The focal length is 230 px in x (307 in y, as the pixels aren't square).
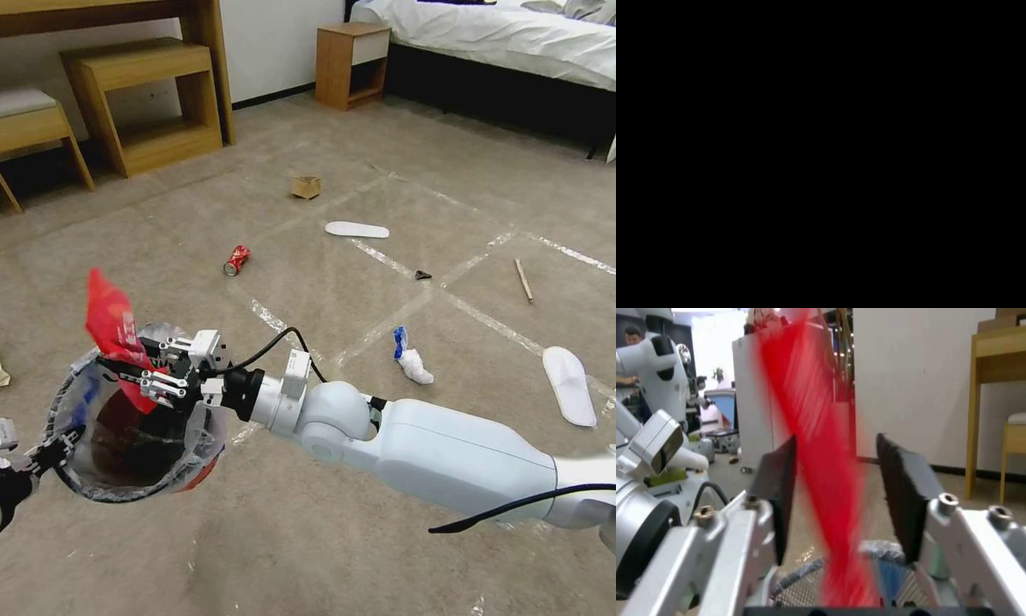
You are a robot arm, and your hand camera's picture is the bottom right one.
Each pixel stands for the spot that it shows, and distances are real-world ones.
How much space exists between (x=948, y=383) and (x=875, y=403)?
2.149 feet

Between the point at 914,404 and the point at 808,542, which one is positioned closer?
the point at 808,542

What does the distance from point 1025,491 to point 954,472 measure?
0.472m

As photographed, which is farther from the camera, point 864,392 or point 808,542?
point 864,392

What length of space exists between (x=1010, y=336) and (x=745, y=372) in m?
2.037

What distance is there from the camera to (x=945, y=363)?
187.2cm

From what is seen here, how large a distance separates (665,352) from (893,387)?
5.863 feet

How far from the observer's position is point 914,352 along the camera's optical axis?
6.590ft

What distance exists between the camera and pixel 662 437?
9.42 inches

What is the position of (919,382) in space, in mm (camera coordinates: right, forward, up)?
(858, 2017, 520)

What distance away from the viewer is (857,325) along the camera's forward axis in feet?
7.570

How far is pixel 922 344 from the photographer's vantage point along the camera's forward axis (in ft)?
6.445

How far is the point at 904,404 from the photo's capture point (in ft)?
6.946

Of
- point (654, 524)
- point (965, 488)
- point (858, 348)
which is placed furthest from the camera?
point (858, 348)

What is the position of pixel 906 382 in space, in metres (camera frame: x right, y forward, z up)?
(0.768, 2.081, 0.540)

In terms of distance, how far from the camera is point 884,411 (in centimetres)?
224.0

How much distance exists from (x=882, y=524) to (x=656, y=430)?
1.241m

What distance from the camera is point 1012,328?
1293 millimetres

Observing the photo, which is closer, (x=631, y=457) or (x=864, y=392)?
(x=631, y=457)

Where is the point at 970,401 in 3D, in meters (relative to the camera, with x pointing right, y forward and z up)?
(0.951, 1.464, 0.286)

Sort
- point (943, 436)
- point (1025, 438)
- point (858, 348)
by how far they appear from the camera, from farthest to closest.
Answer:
point (858, 348) > point (943, 436) > point (1025, 438)

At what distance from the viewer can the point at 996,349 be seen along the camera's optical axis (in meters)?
1.344
